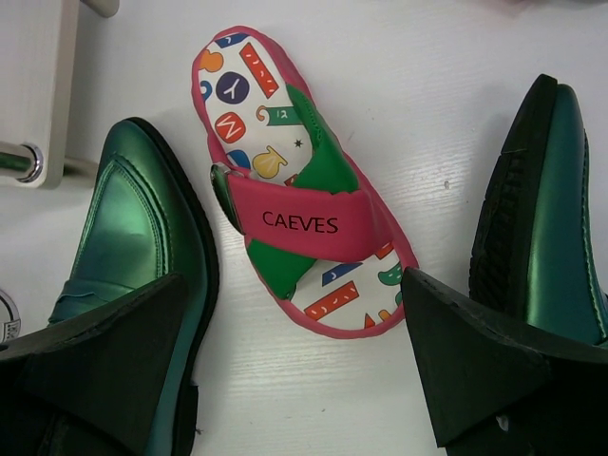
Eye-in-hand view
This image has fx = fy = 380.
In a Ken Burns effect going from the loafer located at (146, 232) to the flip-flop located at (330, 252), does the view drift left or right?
right
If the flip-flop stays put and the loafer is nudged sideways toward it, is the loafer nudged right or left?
right
